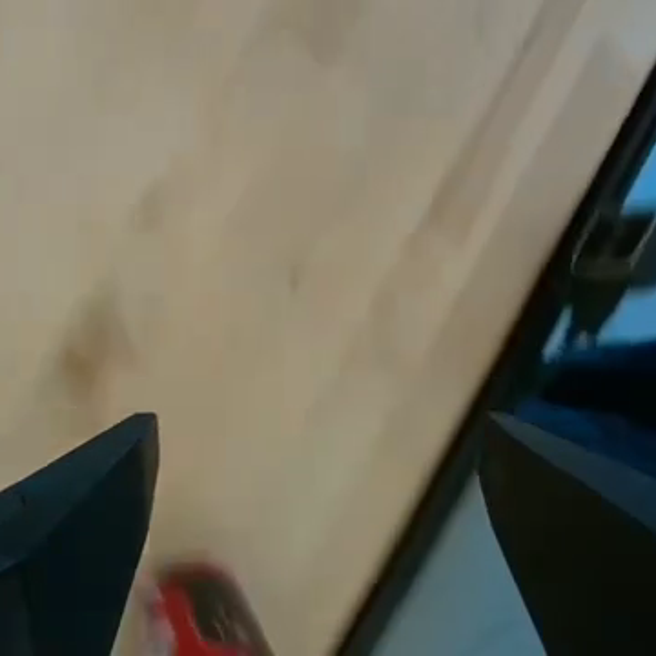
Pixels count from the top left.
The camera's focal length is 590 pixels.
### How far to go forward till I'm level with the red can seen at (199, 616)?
Approx. 117 mm.

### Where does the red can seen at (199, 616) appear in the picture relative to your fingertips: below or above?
Below.

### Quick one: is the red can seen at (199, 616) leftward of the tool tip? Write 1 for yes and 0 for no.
1

